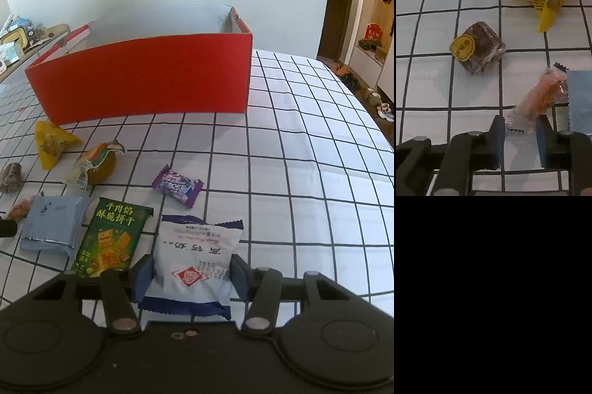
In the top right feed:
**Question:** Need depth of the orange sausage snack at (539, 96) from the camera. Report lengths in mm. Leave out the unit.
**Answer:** 169

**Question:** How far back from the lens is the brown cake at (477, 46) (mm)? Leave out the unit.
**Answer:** 174

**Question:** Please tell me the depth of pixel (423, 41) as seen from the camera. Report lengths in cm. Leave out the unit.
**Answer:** 21.0

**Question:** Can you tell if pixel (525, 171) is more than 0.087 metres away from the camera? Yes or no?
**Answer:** yes

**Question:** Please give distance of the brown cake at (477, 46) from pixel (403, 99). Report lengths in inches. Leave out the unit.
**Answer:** 2.9

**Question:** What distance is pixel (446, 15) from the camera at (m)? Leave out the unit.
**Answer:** 0.218

